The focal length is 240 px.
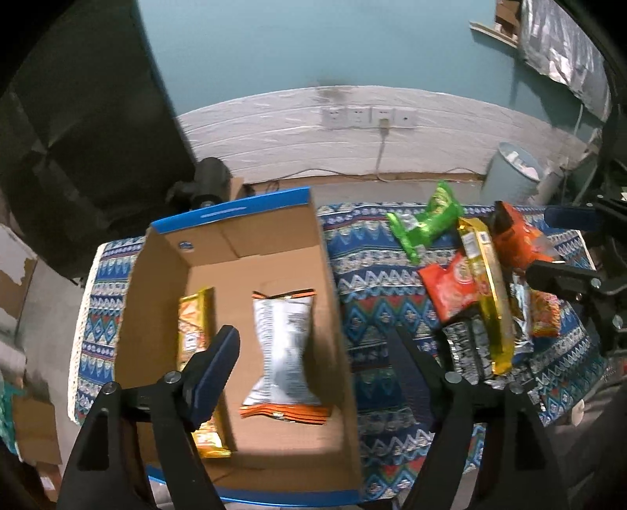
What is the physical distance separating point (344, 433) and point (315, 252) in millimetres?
245

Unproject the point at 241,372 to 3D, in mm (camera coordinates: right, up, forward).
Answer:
(-87, -134, 268)

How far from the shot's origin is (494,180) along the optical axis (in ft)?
2.379

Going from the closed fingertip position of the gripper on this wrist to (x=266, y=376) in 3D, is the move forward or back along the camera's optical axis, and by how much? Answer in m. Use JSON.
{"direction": "forward", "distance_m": 0.077}

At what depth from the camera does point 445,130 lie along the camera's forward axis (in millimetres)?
726

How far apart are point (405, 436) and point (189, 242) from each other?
1.226ft

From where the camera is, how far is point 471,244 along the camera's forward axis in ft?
0.905

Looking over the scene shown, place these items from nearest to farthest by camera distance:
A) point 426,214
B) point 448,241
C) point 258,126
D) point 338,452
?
1. point 338,452
2. point 426,214
3. point 448,241
4. point 258,126

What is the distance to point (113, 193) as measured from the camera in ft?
1.380

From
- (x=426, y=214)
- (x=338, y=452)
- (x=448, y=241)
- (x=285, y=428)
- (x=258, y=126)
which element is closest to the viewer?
(x=338, y=452)

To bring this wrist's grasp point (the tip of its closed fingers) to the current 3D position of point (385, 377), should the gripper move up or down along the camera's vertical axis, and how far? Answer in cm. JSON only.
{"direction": "down", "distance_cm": 9.2}

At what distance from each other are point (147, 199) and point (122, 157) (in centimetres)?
16.1

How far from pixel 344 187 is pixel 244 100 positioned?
52.0 cm

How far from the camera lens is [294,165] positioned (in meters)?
0.891

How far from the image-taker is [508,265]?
0.288 m

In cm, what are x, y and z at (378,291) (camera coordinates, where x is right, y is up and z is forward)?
(8.3, -3.4, 29.0)

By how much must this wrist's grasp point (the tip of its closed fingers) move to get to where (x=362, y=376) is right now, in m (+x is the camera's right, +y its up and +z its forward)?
(0.057, -0.092, 0.118)

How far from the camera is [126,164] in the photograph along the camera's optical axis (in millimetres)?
447

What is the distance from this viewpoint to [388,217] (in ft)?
1.047

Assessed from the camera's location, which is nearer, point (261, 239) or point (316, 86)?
point (261, 239)

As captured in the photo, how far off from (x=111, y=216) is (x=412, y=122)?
98.7 centimetres

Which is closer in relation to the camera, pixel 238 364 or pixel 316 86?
pixel 238 364

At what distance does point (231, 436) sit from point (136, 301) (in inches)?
7.64

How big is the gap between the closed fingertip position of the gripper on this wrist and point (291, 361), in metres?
0.106

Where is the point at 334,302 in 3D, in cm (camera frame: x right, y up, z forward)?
(1.8, -3.2, 19.5)

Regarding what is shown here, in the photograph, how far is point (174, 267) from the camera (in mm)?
317

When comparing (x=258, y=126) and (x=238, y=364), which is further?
(x=258, y=126)
